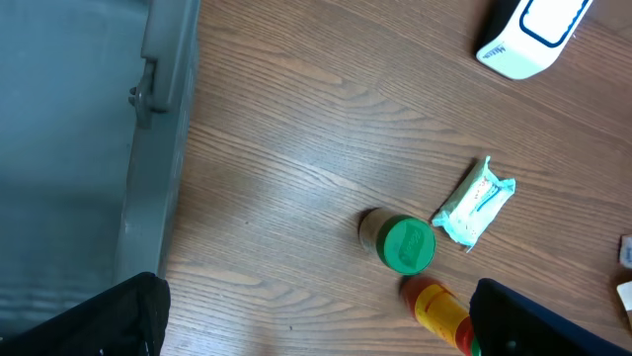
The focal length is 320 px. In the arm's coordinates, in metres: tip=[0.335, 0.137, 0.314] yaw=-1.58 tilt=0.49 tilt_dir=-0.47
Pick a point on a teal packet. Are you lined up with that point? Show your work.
Teal packet: at (470, 209)
Where the gripper would land: (258, 198)
Error right in the picture: about 0.287 m
Error up in the picture: about -0.013 m
Picture right, in the arm's axes = (cos(yaw), sin(yaw)) = (cos(-1.58), sin(-1.58)) = (-0.009, -1.000)
Picture up, in the arm's axes = (-sin(yaw), cos(yaw)) = (1.000, -0.009)
Move = error right * picture right + error up * picture up = 0.287 * (-0.009, -1.000) + (-0.013) * (1.000, -0.009) = (-0.016, -0.287) m
New position = tip + move = (0.335, 0.137) + (-0.016, -0.287) = (0.319, -0.150) m
Length of the move = sqrt((-0.016)^2 + (-0.287)^2) = 0.287 m
Lined up (within 0.02 m)? 0.287 >= 0.02, so no
